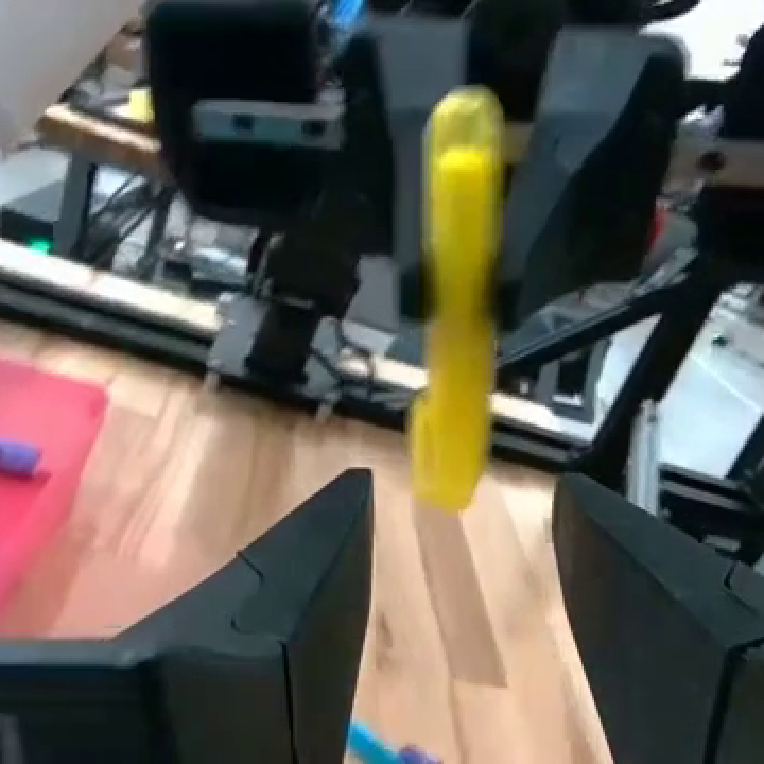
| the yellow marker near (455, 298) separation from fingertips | 3.5 cm |
